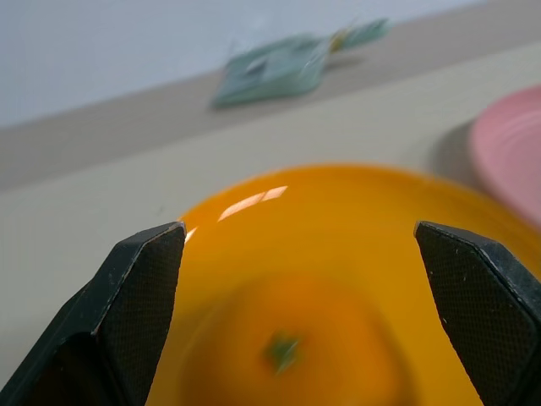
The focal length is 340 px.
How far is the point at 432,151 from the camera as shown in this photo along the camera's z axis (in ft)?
0.813

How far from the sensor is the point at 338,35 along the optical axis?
37.6 cm

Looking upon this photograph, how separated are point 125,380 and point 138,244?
0.091 feet

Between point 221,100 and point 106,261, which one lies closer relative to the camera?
point 106,261

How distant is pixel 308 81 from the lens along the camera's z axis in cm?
38.7

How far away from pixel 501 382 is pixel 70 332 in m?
0.081

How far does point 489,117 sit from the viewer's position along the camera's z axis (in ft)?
0.791

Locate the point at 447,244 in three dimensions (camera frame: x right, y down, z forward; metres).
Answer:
(0.045, 0.010, 0.085)

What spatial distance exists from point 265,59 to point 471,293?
0.429 metres

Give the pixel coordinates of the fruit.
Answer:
(291,354)

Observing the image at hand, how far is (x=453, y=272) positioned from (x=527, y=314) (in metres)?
0.022

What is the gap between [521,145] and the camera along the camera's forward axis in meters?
0.230

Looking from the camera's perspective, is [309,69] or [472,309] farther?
[309,69]

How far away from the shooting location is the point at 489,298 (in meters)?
0.068

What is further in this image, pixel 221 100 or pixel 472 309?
pixel 221 100

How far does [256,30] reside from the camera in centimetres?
48.1

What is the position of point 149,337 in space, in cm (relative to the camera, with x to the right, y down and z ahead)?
(-2.7, 2.9, 7.3)

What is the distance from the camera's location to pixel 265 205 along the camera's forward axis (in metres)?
0.216
